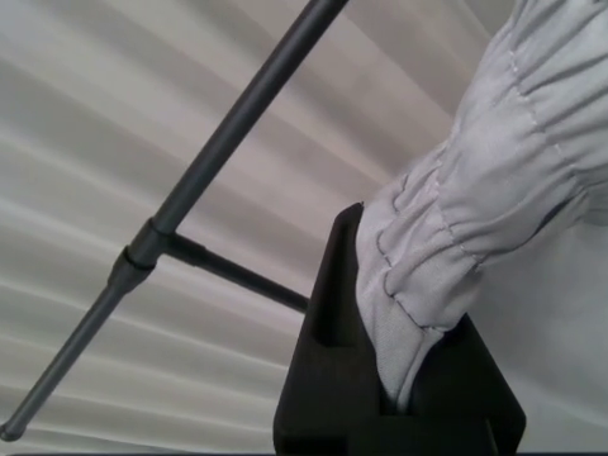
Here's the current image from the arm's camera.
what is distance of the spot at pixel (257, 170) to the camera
1.140 m from the camera.

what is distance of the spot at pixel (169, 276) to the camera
1.265 m from the camera.

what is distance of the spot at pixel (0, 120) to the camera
0.870 m from the camera.

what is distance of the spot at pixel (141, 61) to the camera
0.872 m from the camera.

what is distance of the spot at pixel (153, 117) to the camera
0.939 m from the camera.

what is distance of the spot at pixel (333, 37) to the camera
0.965 m from the camera.

